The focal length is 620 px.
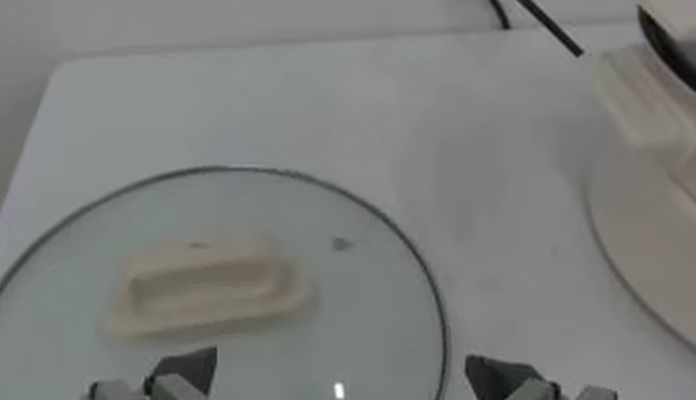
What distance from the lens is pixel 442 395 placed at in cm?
33.7

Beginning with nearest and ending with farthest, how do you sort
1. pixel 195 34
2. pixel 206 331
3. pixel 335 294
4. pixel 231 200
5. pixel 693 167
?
pixel 693 167 < pixel 206 331 < pixel 335 294 < pixel 231 200 < pixel 195 34

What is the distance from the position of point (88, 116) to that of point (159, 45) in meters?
0.118

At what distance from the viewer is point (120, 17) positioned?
565mm

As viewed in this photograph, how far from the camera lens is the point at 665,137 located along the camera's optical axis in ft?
1.003

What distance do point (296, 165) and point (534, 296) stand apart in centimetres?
19.7

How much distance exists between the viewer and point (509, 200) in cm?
45.5

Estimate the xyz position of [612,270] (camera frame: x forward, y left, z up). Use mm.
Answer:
(409, -171, -46)

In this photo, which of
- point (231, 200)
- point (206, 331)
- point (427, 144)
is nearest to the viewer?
point (206, 331)

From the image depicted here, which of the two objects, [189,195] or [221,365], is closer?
[221,365]

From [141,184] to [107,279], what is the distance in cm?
8.9

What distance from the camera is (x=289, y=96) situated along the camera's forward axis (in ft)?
1.782

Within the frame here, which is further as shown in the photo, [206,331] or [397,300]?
[397,300]

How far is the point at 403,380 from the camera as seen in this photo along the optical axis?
33.8cm

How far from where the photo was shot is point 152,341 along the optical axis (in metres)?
0.341

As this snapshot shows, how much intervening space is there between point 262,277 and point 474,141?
243mm

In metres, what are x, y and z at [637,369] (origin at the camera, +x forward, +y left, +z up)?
(0.356, -0.163, -0.096)

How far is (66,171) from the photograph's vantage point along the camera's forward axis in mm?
460

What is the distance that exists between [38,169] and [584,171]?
42.1 centimetres

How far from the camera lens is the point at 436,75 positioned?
576 mm

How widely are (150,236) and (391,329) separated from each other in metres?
0.171

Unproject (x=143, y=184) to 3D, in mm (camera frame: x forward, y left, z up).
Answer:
(439, 150, 12)

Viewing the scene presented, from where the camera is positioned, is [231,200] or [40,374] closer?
[40,374]
